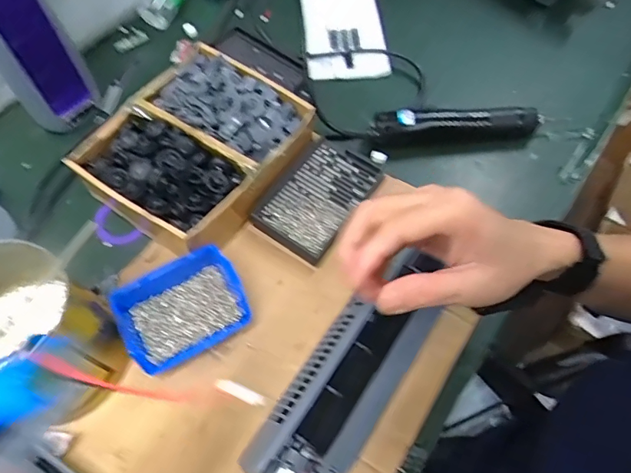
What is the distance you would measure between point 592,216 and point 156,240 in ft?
3.00

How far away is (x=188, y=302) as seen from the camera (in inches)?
18.21

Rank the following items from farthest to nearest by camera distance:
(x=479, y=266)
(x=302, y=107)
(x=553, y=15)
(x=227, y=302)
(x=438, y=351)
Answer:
(x=553, y=15), (x=302, y=107), (x=227, y=302), (x=438, y=351), (x=479, y=266)

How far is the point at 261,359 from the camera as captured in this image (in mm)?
452

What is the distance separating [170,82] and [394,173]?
0.28 meters

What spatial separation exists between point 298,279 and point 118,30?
1.480 ft

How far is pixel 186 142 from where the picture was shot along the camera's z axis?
479 mm

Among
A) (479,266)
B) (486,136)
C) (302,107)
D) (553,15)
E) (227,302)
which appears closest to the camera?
(479,266)

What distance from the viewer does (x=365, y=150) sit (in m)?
0.56

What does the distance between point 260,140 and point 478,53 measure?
0.63 meters

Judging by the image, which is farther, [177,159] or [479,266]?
[177,159]

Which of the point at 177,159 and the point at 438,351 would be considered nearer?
the point at 438,351

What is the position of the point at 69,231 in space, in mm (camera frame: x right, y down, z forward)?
(-274, -6, 522)

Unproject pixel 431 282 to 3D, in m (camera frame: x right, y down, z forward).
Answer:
(0.069, 0.027, 0.279)

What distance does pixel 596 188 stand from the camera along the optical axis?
96.6 centimetres

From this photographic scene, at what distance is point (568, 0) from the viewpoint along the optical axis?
76.3 centimetres

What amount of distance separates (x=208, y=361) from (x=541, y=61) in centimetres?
85.6

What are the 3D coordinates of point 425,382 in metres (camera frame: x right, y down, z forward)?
(0.097, 0.128, 0.413)

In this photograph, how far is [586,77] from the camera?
973 mm

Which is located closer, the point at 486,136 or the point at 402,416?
the point at 402,416

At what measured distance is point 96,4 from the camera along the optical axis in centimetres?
61.7

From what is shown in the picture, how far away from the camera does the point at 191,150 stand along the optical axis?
0.48 metres

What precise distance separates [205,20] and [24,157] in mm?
326
